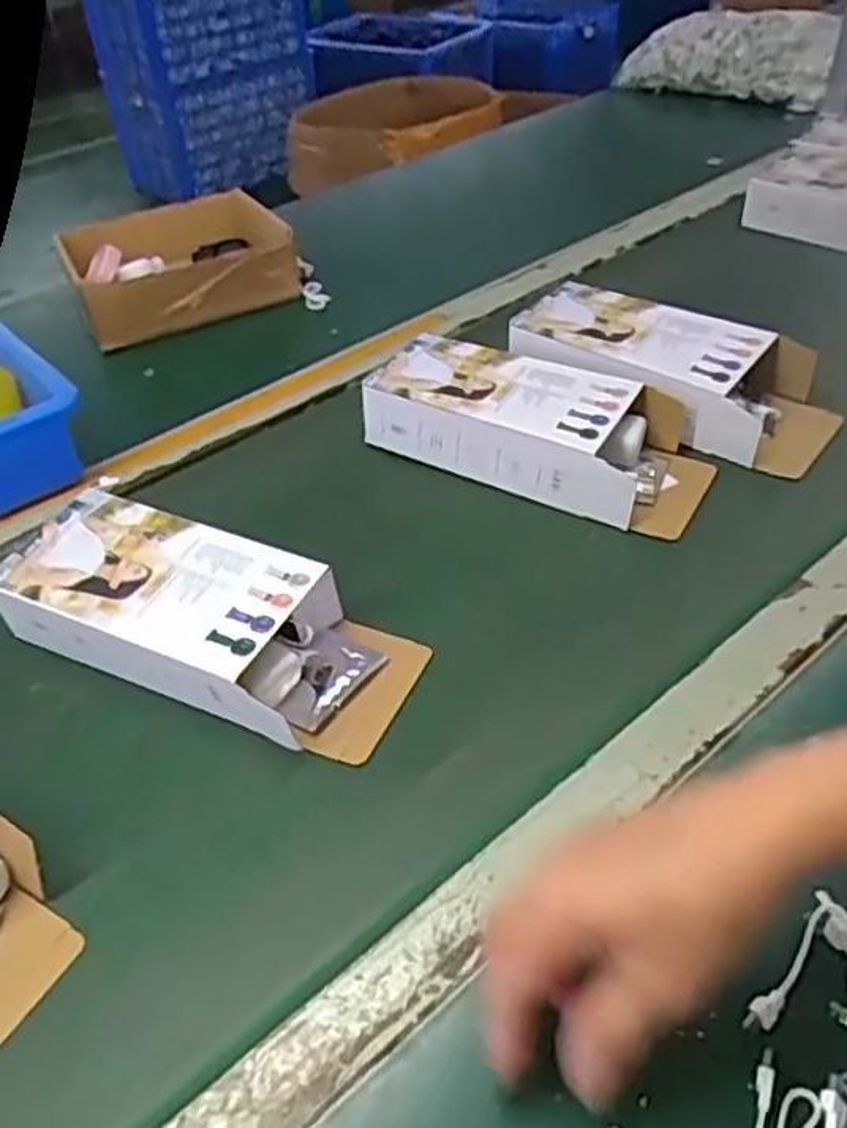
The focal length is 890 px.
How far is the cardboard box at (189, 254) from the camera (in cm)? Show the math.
Endpoints: (76, 293), (292, 231)
Actual size ≈ 23.2 cm
Size in the image = √((292 - 76)² + (293 - 231)²) = 225 px
Depth = focal length · actual size / size in the image = 890 · 23.2 / 225 = 91.8 cm
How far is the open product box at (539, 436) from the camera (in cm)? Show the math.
Endpoints: (364, 380), (712, 482)
Actual size ≈ 27.2 cm
Size in the image = √((712 - 364)² + (482 - 380)²) = 363 px
Depth = focal length · actual size / size in the image = 890 · 27.2 / 363 = 66.7 cm
